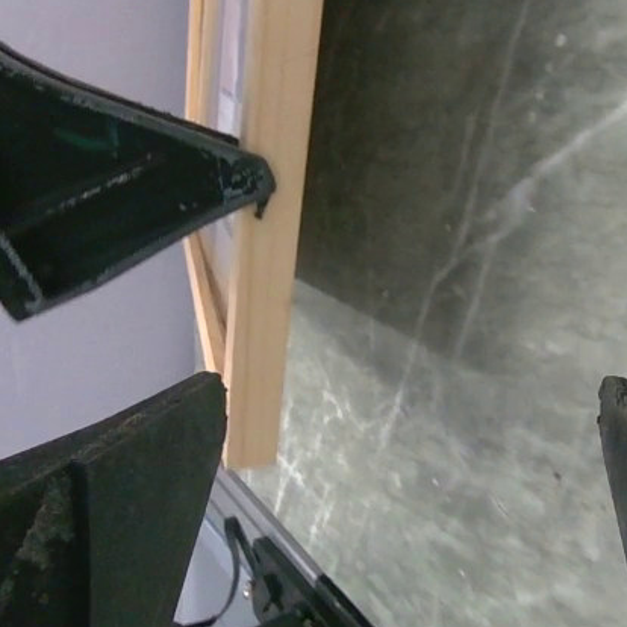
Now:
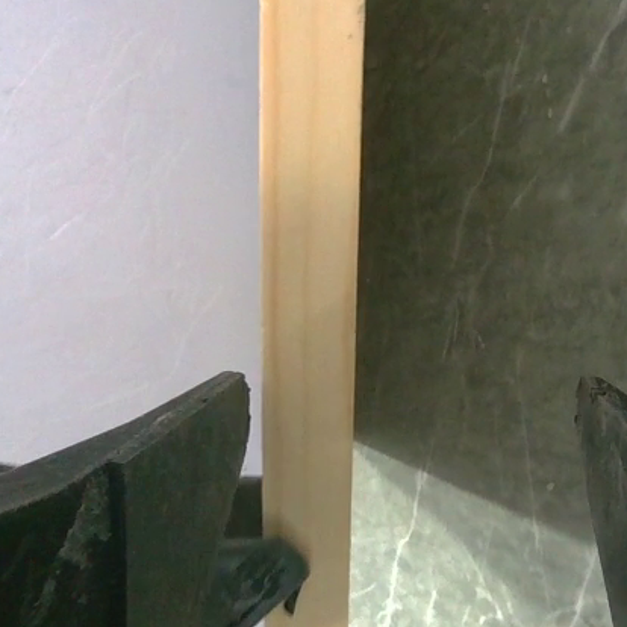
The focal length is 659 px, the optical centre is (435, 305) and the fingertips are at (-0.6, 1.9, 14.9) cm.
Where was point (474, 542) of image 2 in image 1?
[324, 351]
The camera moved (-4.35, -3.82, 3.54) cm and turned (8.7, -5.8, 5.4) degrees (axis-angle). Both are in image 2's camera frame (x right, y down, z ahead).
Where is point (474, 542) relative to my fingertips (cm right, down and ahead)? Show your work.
Same point in image 1: (324, 351)
Lens distortion: small
Without the rotation = (324, 351) rotated by (-8.7, 5.8, -5.4) degrees = (400, 460)
Shift in y = 460 − 542 = -82 px
Pixels from centre = 460 − 305 = 155 px
Depth = (focal length × move down − pixels from centre × move ahead) / shift = (659 × (-3.82) − 155 × 3.54) / (-82) = (-2517.38 − 548.7) / (-82) = -3066.08 / (-82) = 37.4 cm
Right of the camera = (x − centre x) × depth / focal length = (474 − 435) × 37.4 / 659 = 2.2 cm
Down from the camera = (y − centre y) × depth / focal length = (542 − 305) × 37.4 / 659 = 13.5 cm
From the fingertips = (right, down, depth) − fingertips = (2.2, 13.5, 37.4) − (-0.6, 1.9, 14.9) = (2.8, 11.6, 22.5) cm
Between the fingers? no
